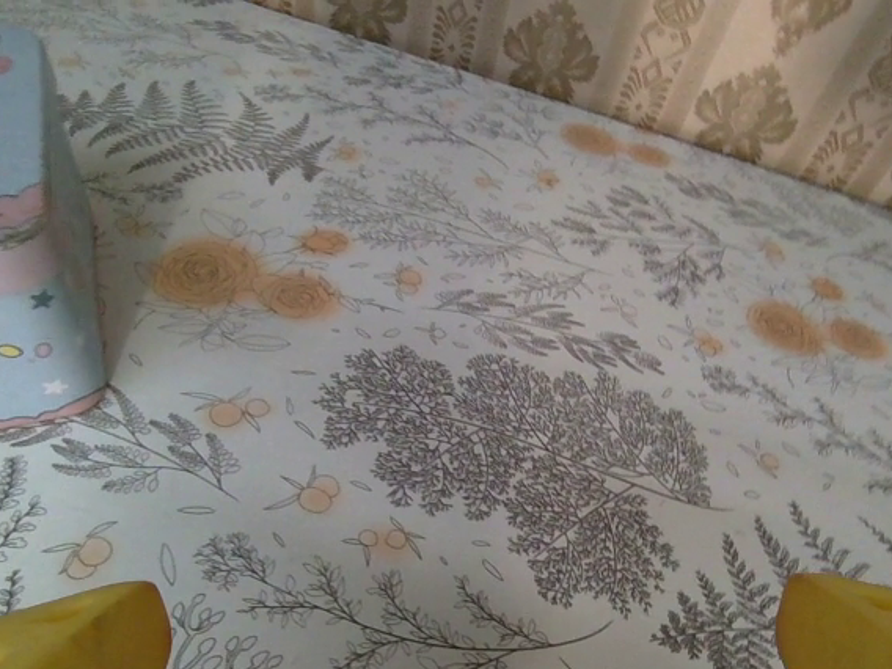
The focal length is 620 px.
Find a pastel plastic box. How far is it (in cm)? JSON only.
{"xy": [30, 341], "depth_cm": 18.0}
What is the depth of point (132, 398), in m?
0.218
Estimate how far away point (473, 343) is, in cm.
26.7
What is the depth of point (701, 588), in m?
0.211
